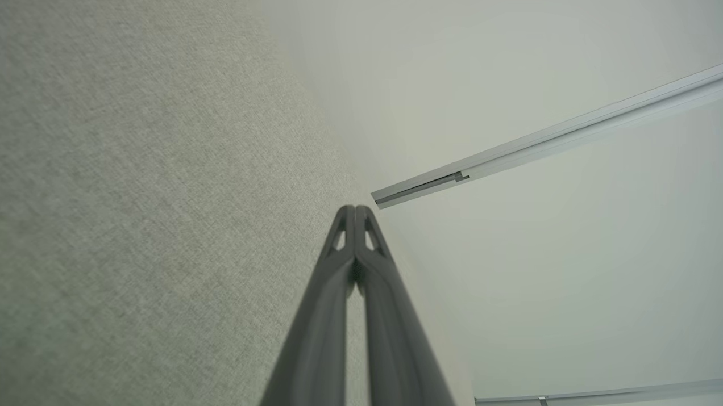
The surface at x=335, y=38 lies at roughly 611 mm from the camera.
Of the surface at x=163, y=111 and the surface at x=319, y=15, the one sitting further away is the surface at x=319, y=15.
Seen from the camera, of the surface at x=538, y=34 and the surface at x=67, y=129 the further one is the surface at x=538, y=34.
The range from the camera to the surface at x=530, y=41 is 547 mm.
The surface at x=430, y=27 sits 568 mm from the camera.
